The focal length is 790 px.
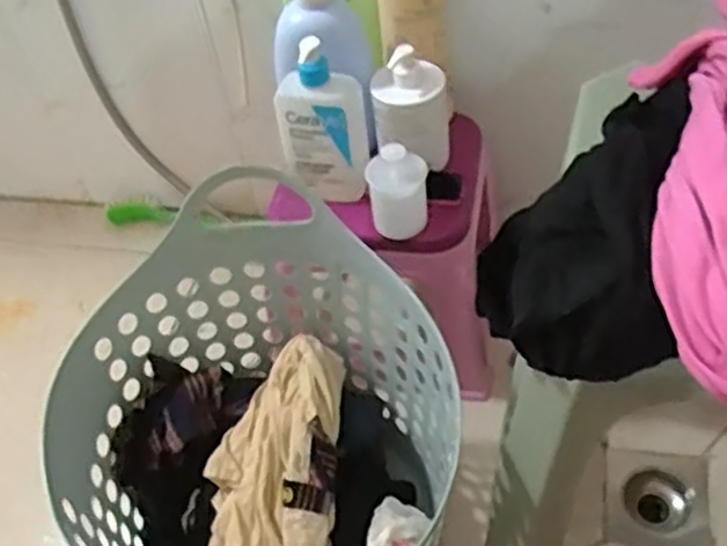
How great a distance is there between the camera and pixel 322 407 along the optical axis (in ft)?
2.755

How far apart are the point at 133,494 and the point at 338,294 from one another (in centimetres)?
31.2

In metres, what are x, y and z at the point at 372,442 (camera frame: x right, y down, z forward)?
(0.010, 0.196, 0.909)

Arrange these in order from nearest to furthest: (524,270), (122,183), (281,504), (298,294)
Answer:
1. (524,270)
2. (281,504)
3. (298,294)
4. (122,183)

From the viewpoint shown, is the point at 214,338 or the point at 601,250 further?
the point at 214,338

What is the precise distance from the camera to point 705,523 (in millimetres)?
922

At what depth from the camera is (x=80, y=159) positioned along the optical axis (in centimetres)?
133.7

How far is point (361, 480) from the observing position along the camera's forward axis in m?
0.896

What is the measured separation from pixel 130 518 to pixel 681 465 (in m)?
0.674

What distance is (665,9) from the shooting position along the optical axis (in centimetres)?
95.7

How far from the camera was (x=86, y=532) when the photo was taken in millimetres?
712

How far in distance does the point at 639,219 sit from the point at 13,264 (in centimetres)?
111.5

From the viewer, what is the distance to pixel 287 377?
85.6 centimetres

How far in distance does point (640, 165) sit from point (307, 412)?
47.0 centimetres

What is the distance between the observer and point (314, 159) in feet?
2.902

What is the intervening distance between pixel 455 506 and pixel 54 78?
85.0 cm

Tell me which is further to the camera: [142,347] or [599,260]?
[142,347]

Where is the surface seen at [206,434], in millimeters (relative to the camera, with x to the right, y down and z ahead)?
(-165, 170, 835)

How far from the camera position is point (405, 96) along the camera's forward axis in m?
0.882

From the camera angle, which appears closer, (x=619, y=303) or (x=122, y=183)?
(x=619, y=303)

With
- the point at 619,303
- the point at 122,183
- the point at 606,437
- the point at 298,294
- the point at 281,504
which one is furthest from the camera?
the point at 122,183

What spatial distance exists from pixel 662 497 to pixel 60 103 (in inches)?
40.63

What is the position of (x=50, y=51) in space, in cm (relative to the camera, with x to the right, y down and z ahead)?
(-44.8, -31.7, 116.0)
